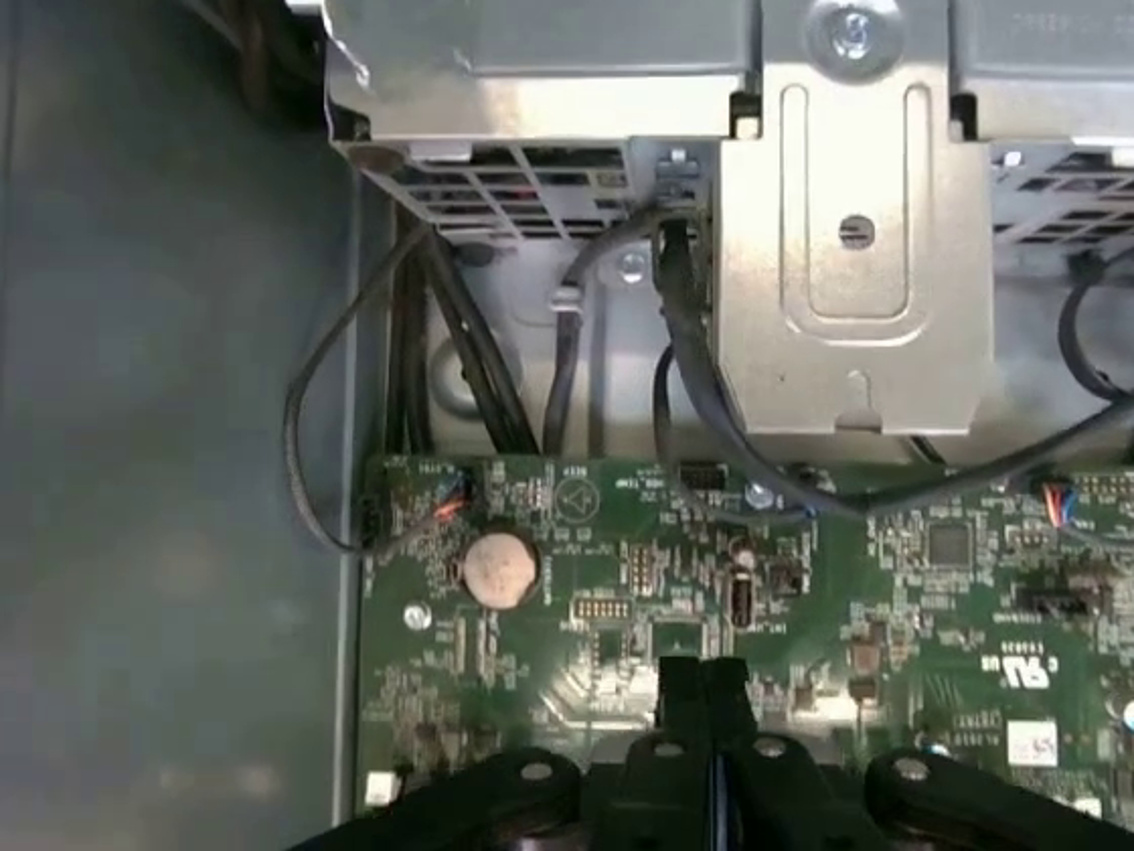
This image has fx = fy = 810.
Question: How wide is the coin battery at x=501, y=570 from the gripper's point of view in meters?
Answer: ~0.021 meters

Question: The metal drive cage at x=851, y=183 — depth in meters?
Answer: ~0.142 meters

